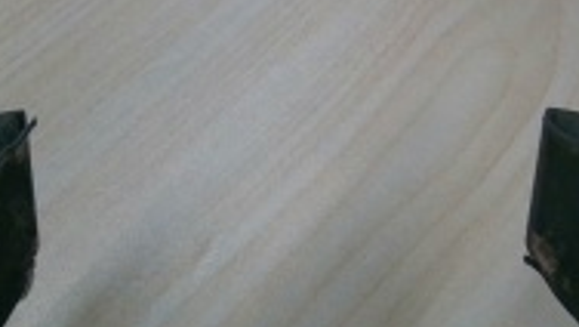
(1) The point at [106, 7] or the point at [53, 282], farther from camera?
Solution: the point at [106, 7]
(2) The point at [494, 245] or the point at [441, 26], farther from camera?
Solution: the point at [441, 26]
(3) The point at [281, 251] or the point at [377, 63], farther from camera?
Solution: the point at [377, 63]
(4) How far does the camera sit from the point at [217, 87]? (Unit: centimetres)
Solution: 14.3 cm
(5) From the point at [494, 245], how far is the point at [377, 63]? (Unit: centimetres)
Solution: 4.6 cm
